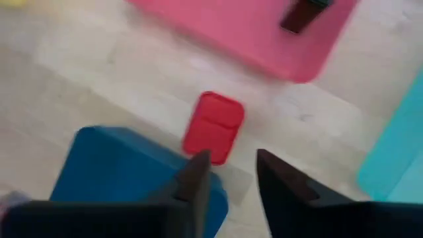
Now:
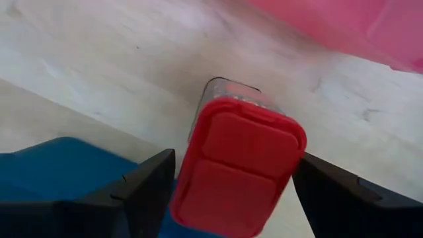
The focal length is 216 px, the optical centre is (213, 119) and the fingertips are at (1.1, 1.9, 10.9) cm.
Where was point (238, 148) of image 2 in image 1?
[213, 112]
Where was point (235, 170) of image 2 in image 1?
[212, 123]
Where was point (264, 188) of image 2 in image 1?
[226, 134]
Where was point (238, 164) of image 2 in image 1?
[214, 121]
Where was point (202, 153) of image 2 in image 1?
[198, 114]
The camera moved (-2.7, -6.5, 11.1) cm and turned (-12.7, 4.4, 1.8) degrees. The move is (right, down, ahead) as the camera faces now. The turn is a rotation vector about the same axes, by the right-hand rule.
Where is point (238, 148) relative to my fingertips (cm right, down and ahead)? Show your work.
Same point in image 1: (213, 112)
Lens distortion: small
Without the rotation = (213, 112) rotated by (12.7, -4.4, -1.8) degrees = (195, 63)
Disparity in y = 63 - 148 = -85 px
Pixels from centre = 63 - 119 = -56 px
Depth = (focal length · move down - pixels from centre · move ahead) / disparity = (216 · (-6.5) - (-56) · 11.1) / (-85) = (-1404 - (-621.6)) / (-85) = -782.4 / (-85) = 9.2 cm
Right of the camera = (x - centre x) · depth / focal length = (238 - 213) · 9.2 / 216 = 1.1 cm
Down from the camera = (y - centre y) · depth / focal length = (148 - 119) · 9.2 / 216 = 1.2 cm
Offset = (right, down, depth) - fingertips = (1.1, 1.2, 9.2) - (1.1, 1.9, 10.9) = (0.0, -0.7, -1.7) cm
Between the fingers? maybe
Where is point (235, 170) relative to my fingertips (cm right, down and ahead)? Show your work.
Same point in image 1: (212, 123)
Lens distortion: small
Without the rotation = (212, 123) rotated by (12.7, -4.4, -1.8) degrees = (194, 75)
Disparity in y = 75 - 170 = -95 px
Pixels from centre = 75 - 119 = -44 px
Depth = (focal length · move down - pixels from centre · move ahead) / disparity = (216 · (-6.5) - (-44) · 11.1) / (-95) = (-1404 - (-488.4)) / (-95) = -915.6 / (-95) = 9.6 cm
Right of the camera = (x - centre x) · depth / focal length = (235 - 213) · 9.6 / 216 = 1.0 cm
Down from the camera = (y - centre y) · depth / focal length = (170 - 119) · 9.6 / 216 = 2.3 cm
Offset = (right, down, depth) - fingertips = (1.0, 2.3, 9.6) - (1.1, 1.9, 10.9) = (-0.1, 0.4, -1.3) cm
Between the fingers? yes
